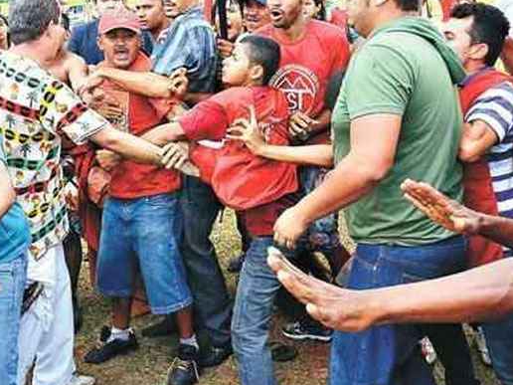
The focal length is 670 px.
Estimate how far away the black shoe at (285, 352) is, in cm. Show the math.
Edge pixels: (271, 352), (297, 352)
Real size across the view ≈ 16.1 cm
Size in the image = 297 - 271 = 26 px
Depth = focal length · real size / size in the image = 670 · 16.1 / 26 = 414.9 cm
